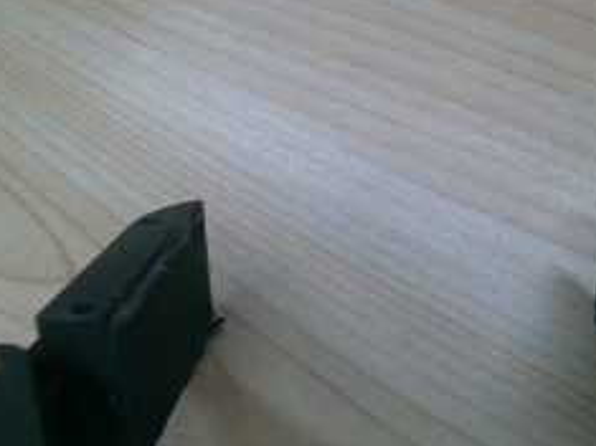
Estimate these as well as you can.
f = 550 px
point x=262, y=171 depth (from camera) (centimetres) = 12
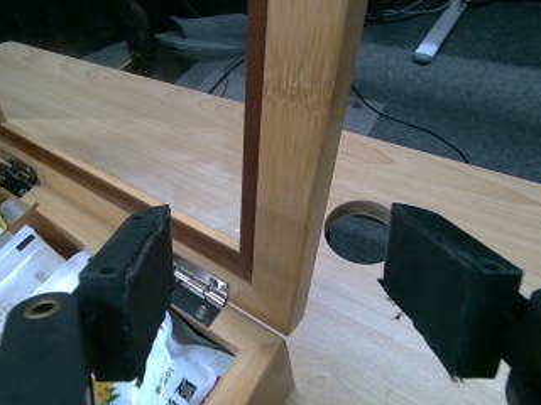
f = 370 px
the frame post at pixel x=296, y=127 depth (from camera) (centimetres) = 9
